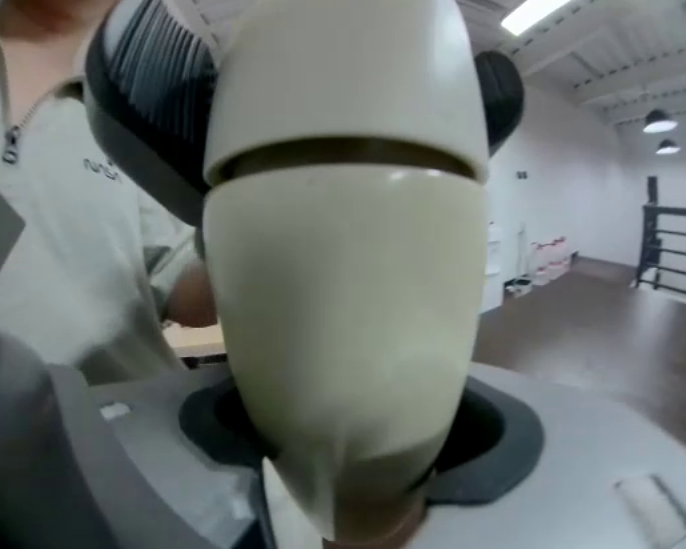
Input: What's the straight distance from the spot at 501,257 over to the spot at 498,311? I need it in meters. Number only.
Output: 1.305
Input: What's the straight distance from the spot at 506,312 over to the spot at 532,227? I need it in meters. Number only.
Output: 2.205
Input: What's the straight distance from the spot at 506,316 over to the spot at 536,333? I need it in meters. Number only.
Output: 0.123
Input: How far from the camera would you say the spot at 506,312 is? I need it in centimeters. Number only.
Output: 56.2
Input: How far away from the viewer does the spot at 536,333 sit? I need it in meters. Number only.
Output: 0.426
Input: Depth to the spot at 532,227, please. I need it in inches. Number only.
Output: 70.6
